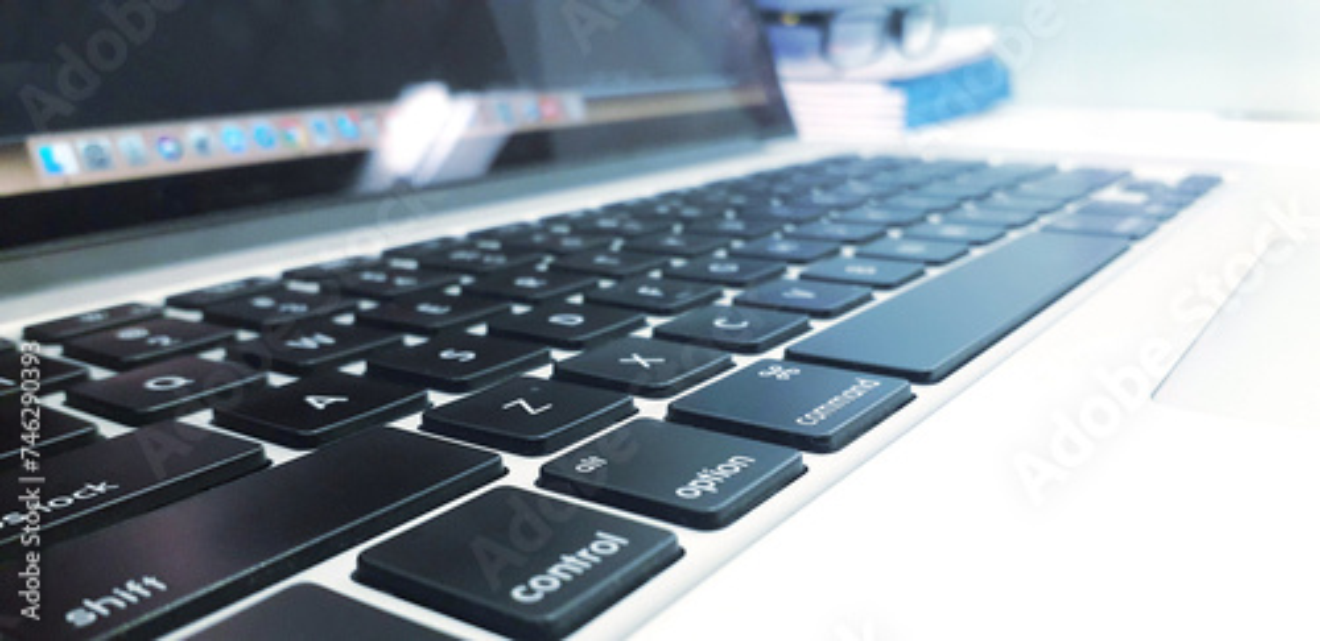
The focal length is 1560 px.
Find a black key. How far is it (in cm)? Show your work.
Position in the image: (959, 309)
Endpoints: (795, 360), (1123, 241)
Size in pixels = sqrt((1123 - 795)^2 + (360 - 241)^2) = 349 px
True size ≈ 5.6 cm
Distance from the camera = focal length * true size / size in pixels = 1560 * 5.6 / 349 = 25.0 cm
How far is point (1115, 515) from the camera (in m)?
0.192
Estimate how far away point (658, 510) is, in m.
0.179
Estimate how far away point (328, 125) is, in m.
0.334
